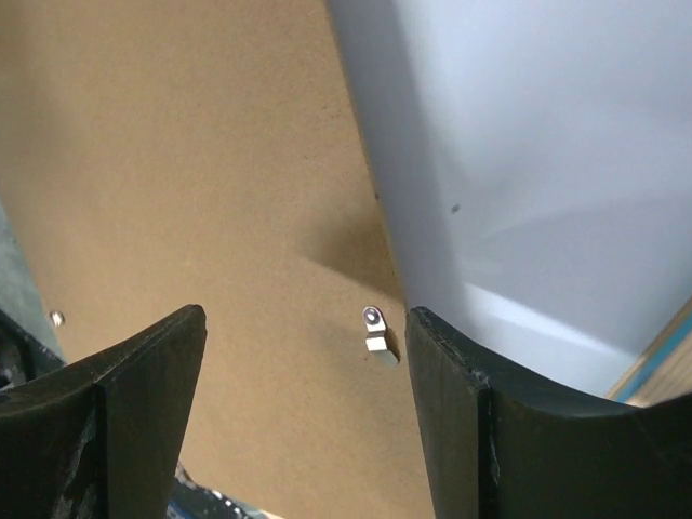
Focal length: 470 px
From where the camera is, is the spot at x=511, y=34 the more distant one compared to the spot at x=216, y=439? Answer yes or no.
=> No.
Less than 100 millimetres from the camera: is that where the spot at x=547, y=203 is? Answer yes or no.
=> No.
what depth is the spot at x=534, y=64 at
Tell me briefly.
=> Maybe 139 millimetres.
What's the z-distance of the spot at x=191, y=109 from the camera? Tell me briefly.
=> Roughly 192 millimetres.
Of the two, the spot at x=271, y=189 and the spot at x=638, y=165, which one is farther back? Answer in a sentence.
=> The spot at x=271, y=189 sits farther back.
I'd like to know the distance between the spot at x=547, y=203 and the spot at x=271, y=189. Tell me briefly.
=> 99 millimetres or so.
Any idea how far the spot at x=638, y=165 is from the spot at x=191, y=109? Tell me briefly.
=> Close to 162 millimetres.
